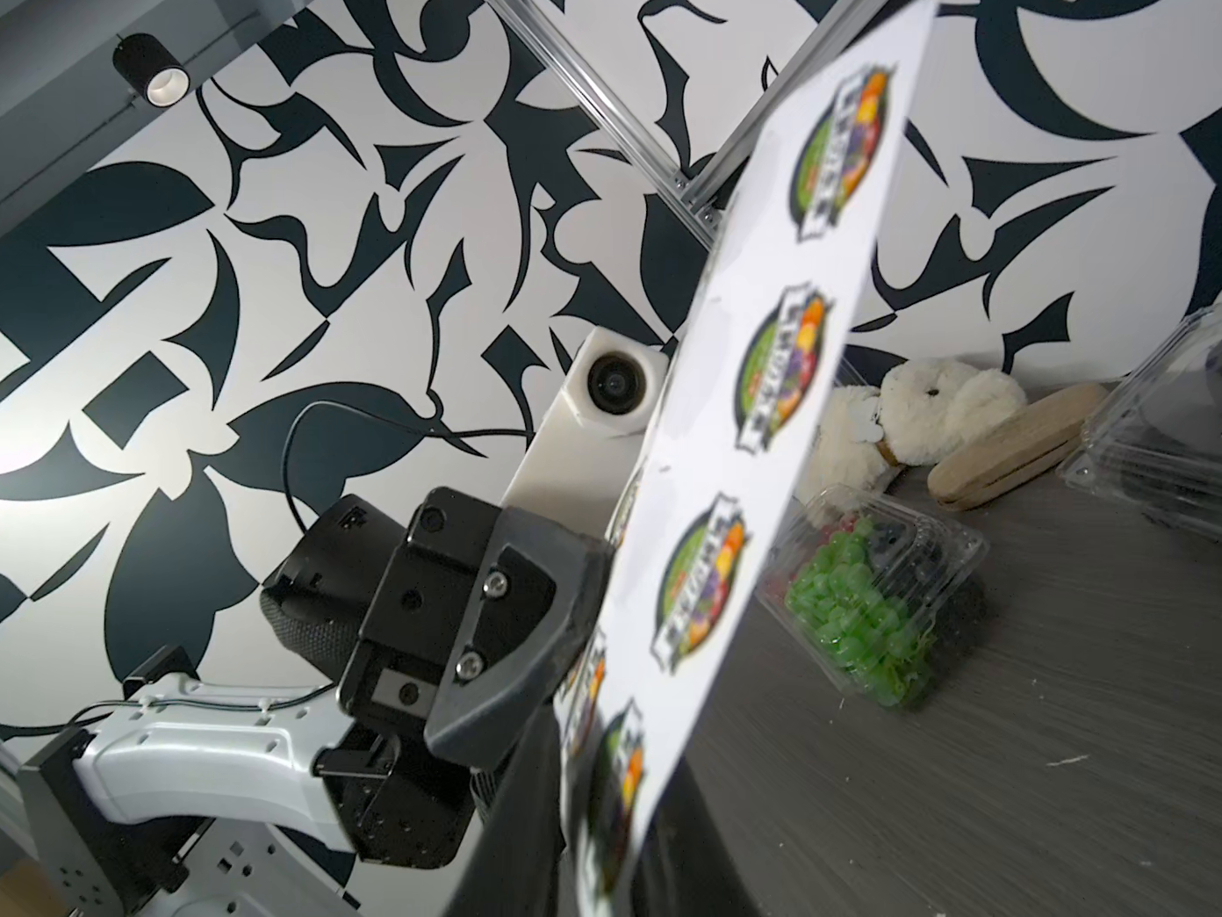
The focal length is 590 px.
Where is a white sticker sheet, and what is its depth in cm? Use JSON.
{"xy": [734, 424], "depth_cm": 7.7}
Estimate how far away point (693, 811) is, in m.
0.07
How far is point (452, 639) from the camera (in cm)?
17.6
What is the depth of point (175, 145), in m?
0.71
